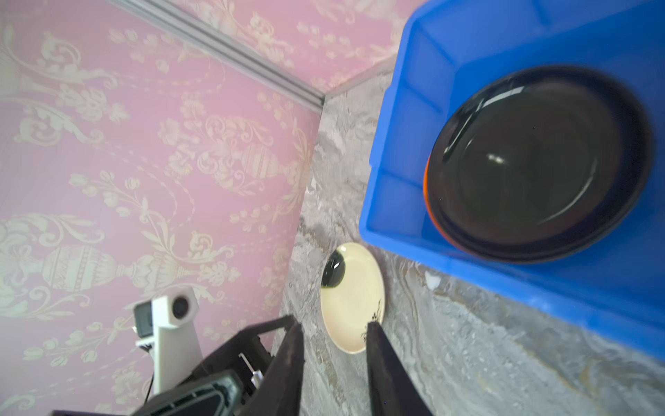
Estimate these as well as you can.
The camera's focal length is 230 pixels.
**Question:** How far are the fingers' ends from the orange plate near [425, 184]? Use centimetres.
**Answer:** approximately 21.9 centimetres

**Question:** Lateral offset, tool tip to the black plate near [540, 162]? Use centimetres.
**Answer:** 17.3 centimetres right

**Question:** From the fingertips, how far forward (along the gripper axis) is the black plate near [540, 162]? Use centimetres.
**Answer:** approximately 12.9 centimetres

